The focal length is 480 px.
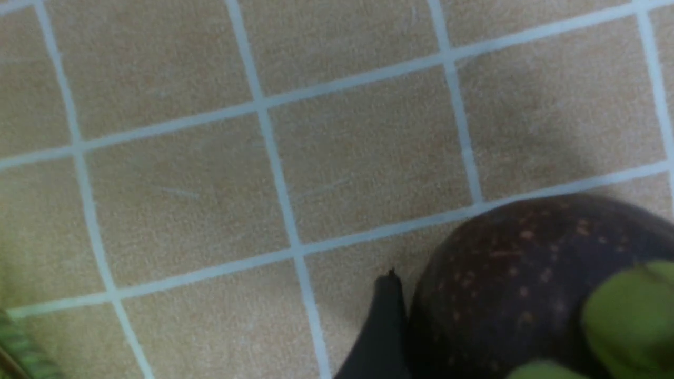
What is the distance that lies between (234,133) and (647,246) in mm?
98

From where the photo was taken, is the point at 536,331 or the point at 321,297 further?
the point at 321,297

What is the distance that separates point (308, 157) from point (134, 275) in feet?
0.191

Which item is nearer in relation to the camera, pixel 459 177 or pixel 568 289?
pixel 568 289

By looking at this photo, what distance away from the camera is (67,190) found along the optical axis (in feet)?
0.431

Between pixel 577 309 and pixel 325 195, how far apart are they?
6.8cm

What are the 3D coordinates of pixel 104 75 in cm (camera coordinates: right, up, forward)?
(-6.5, 3.3, 12.8)

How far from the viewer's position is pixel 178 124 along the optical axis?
0.129 meters

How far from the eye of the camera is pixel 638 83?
121 mm

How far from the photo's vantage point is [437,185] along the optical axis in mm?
126

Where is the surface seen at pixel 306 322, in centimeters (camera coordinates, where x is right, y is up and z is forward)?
(-1.1, -3.4, 13.1)

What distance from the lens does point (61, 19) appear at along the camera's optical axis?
0.128 metres

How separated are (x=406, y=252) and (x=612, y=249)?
0.054 metres

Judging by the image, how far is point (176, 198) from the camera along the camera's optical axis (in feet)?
0.428

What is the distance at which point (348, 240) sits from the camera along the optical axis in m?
0.129

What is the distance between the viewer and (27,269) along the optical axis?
5.25 inches

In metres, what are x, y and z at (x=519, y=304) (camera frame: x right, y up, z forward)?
(0.030, -0.018, 0.082)

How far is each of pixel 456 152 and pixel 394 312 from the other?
0.050 meters

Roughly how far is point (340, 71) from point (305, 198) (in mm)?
35

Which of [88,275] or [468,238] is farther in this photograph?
[88,275]

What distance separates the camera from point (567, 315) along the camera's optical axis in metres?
0.079
